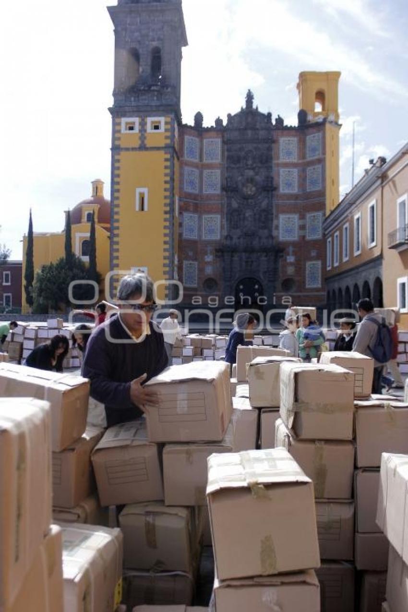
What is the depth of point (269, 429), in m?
4.57
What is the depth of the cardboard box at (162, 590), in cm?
298.8
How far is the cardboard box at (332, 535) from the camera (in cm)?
329.7
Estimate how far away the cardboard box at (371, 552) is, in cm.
319.7
